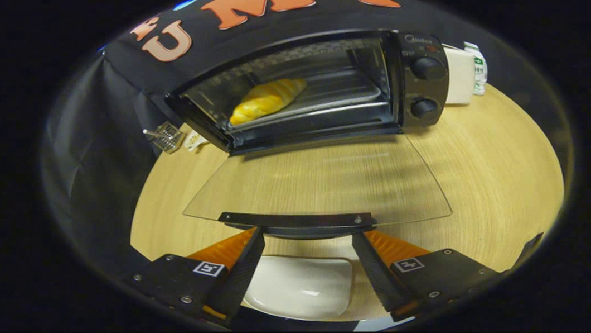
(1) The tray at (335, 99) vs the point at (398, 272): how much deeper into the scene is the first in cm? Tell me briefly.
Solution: My estimate is 18.9 cm.
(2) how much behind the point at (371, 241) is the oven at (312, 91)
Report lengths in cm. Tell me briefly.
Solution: 17.8 cm, approximately.
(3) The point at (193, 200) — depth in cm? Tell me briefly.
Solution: 35.2 cm.
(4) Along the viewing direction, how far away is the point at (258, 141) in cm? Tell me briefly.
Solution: I'd estimate 32.6 cm.
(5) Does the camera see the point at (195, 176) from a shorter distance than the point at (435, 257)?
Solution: No
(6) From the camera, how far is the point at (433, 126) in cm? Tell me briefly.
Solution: Approximately 25.0 cm.
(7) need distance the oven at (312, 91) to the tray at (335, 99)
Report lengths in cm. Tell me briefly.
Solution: About 5.8 cm apart.
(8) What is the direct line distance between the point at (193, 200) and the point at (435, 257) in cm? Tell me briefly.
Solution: Close to 41.8 cm.
